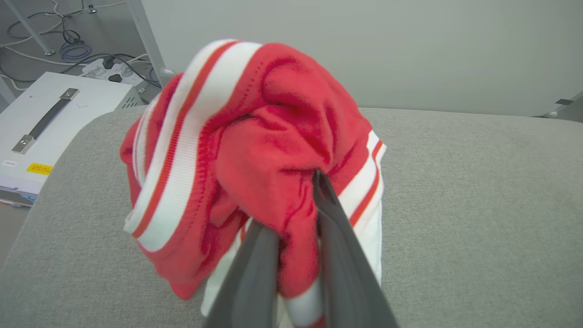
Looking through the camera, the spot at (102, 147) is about 27.7cm away.
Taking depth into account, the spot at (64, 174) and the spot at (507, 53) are 87.0cm apart.
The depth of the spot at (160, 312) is 18.6cm.
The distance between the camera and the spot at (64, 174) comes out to 25.8cm.
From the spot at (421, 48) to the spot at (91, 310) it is 67.7cm.
